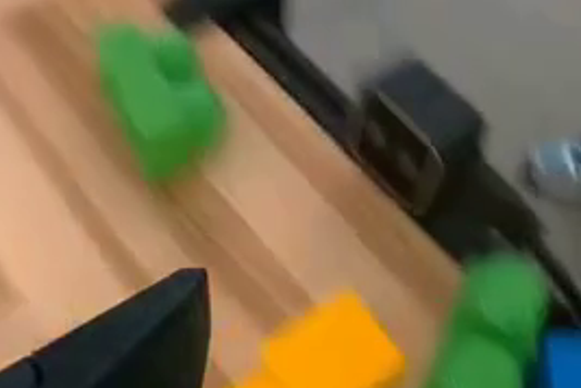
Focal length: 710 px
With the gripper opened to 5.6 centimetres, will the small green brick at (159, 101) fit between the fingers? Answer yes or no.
Yes.
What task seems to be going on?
A gripper seems to be handling toy bricks on a tabletop.
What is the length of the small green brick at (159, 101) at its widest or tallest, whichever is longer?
I'd guess 6.6 centimetres.
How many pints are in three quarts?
Six pints
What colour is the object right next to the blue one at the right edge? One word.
Green
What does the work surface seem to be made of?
Wood
